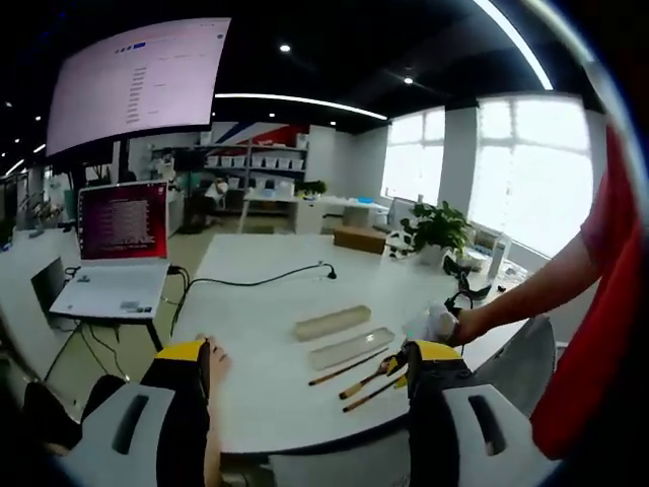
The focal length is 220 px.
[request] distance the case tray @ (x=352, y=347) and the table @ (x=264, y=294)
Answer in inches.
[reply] 13.2 inches
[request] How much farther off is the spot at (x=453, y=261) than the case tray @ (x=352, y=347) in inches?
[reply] 21.8 inches
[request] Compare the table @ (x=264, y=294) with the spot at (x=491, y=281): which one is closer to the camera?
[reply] the table @ (x=264, y=294)
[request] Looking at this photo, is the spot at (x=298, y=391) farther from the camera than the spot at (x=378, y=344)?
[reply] no
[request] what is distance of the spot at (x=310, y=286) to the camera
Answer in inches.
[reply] 30.2 inches
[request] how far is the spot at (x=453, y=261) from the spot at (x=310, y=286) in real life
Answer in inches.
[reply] 33.1 inches
